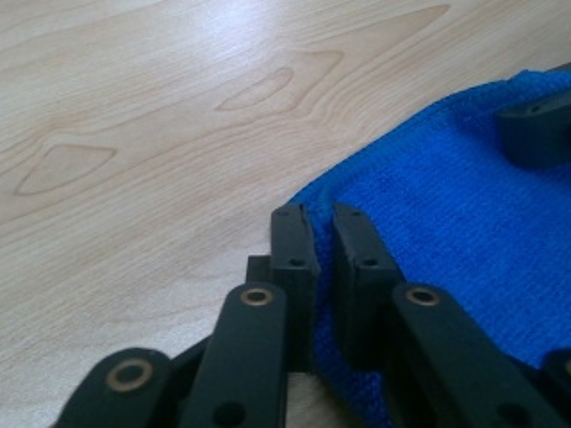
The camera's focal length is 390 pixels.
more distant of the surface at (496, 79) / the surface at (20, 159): The surface at (496, 79)
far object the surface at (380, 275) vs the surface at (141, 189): The surface at (141, 189)
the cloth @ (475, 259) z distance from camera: 10 cm
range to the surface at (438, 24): 18 cm
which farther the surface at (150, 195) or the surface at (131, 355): The surface at (150, 195)
